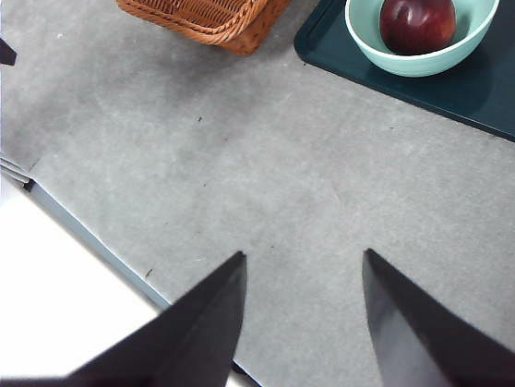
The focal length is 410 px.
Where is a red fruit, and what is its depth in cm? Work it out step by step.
Position in the image: (417, 17)
Endpoints: (381, 19), (454, 13)
Size in the image = sqrt((454 - 381)^2 + (19 - 13)^2) = 73 px
Physical size ≈ 5.8 cm
Distance = focal length * physical size / size in the image = 410 * 5.8 / 73 = 32.6 cm
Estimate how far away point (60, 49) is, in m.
0.562
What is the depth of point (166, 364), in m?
0.070
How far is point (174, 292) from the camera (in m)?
0.356
